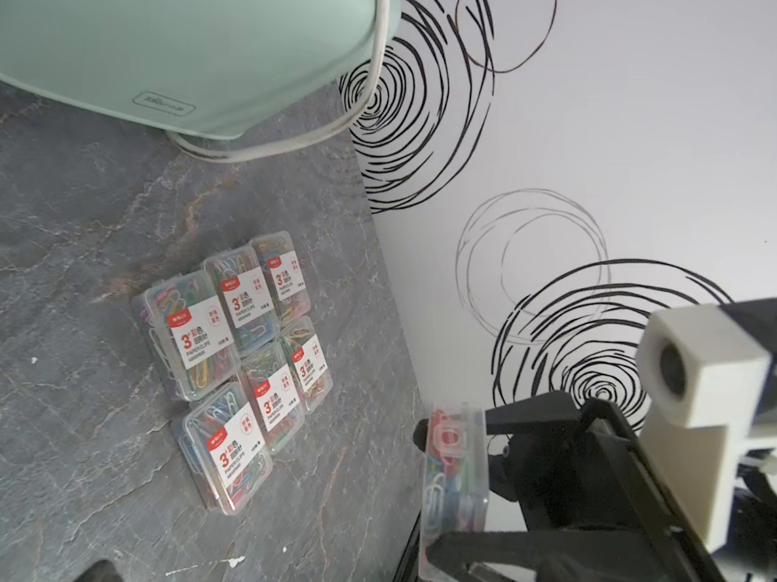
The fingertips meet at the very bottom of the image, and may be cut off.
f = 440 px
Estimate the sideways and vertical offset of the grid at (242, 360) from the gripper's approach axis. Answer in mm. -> 63 mm to the left; 74 mm down.
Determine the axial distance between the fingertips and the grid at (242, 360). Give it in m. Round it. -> Approximately 0.21 m.
